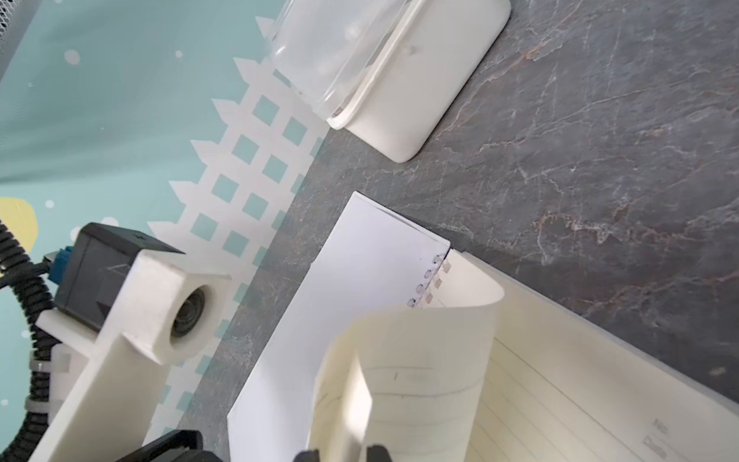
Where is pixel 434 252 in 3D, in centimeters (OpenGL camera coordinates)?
(4.1, -1.3, -26.1)

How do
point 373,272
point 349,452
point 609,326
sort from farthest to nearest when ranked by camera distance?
1. point 373,272
2. point 609,326
3. point 349,452

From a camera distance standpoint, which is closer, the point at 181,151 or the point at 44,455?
the point at 44,455

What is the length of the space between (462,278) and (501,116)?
0.11m

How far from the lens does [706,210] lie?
15.5 centimetres

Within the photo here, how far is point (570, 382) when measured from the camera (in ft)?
0.53

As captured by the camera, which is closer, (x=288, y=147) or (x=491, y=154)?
(x=491, y=154)

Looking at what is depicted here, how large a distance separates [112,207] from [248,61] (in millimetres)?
257

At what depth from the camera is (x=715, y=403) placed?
0.13 m

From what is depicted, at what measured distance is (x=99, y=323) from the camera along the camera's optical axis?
12.4 cm

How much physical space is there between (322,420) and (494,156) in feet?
0.69

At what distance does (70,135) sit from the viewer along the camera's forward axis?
471 millimetres

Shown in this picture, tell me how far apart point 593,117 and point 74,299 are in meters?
0.24

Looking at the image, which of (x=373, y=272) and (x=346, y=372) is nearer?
(x=346, y=372)

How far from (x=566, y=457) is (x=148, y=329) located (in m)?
0.15

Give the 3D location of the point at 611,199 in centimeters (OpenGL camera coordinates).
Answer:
(10.7, 1.2, -18.7)

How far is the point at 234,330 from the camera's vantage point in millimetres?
522

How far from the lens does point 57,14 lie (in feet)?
1.47

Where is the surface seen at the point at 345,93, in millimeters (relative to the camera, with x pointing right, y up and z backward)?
(-19, 93, -298)

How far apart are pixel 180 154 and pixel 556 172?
477mm

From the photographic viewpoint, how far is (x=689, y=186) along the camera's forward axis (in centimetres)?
16.4

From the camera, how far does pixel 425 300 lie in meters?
0.24

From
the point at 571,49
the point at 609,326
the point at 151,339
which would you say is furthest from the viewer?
the point at 571,49
